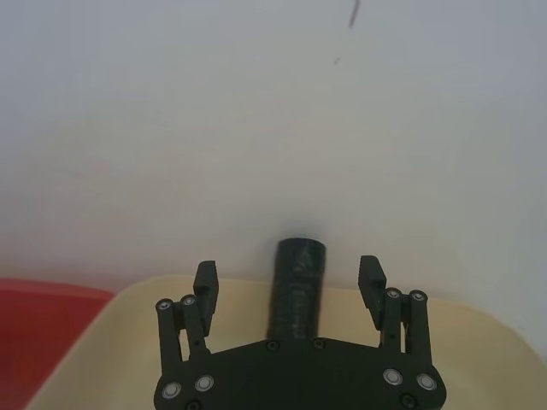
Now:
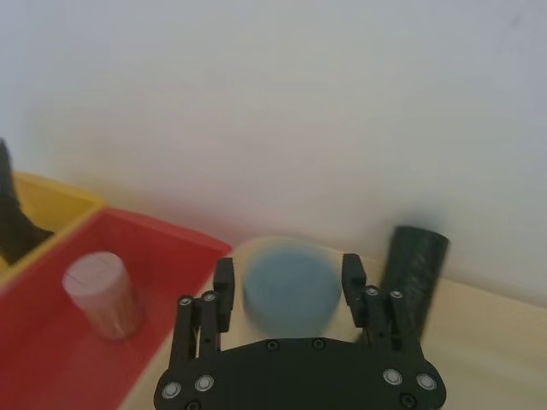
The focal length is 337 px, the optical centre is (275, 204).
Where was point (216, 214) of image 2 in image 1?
[94, 264]
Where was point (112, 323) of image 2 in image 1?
out of view
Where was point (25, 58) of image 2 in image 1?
out of view
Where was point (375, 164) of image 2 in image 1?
[251, 182]
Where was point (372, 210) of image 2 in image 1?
[254, 229]
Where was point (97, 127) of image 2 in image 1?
out of view
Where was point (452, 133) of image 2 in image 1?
[307, 147]
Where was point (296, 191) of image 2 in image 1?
[180, 222]
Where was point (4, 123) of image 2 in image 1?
out of view
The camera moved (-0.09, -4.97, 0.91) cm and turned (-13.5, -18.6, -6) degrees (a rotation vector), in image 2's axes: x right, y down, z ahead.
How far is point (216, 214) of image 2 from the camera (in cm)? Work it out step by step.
Match in image 1: (94, 264)
Lens distortion: small
Without the rotation = (94, 264) rotated by (13.5, 18.6, 6) degrees = (218, 170)
Parallax in y = 170 − 214 = -44 px
Pixels from centre = 170 − 204 = -34 px
Depth = (focal length × move down − pixels from centre × move ahead) / parallax = (337 × (-4.97) − (-34) × 0.91) / (-44) = (-1674.89 − (-30.94)) / (-44) = -1643.95 / (-44) = 37.4 cm
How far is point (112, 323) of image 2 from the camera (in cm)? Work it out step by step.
Match in image 1: out of view, so can't triangulate
Depth by eye ≈ 31.0 cm
